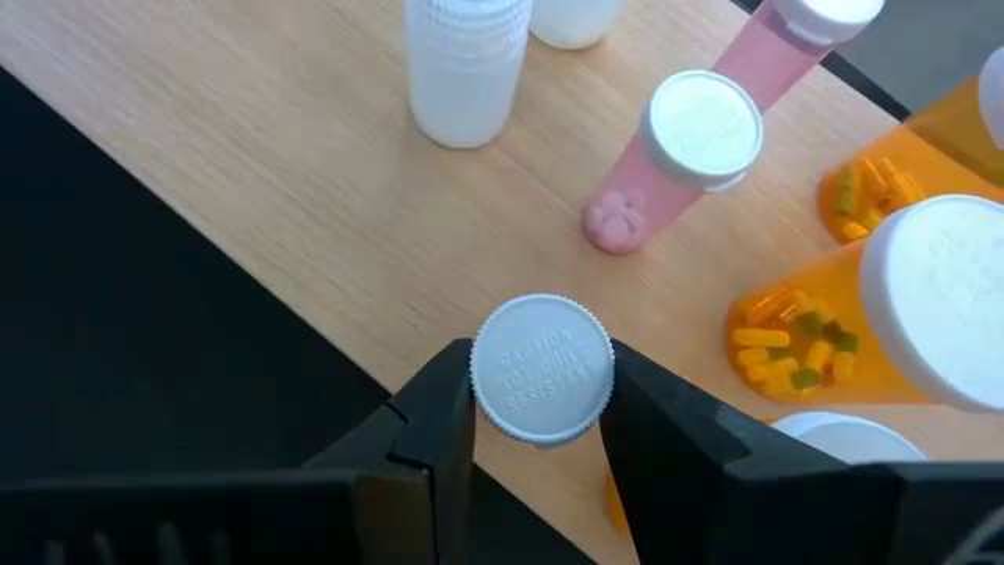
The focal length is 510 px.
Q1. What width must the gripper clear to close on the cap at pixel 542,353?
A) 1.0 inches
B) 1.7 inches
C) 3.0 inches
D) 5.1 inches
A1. A

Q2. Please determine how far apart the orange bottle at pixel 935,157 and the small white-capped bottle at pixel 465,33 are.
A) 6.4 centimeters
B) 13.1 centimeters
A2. B

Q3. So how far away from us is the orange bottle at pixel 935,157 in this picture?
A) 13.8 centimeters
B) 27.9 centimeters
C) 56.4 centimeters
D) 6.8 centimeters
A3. A

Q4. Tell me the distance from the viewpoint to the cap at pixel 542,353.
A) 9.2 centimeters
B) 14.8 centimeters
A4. A

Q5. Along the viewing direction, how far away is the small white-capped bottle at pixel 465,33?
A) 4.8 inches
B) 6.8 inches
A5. A

